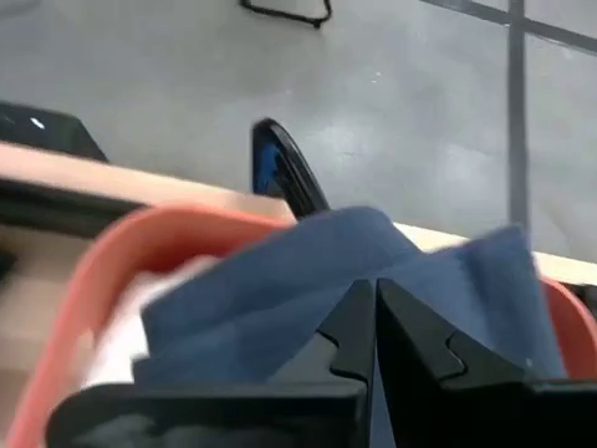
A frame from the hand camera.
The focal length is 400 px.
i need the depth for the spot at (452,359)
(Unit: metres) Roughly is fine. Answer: 0.06
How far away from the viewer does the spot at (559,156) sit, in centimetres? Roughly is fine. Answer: 128
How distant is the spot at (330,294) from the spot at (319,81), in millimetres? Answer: 1227
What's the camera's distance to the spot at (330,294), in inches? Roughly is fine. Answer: 5
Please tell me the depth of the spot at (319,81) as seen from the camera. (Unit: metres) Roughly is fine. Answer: 1.26
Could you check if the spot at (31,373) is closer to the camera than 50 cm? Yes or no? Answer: Yes.
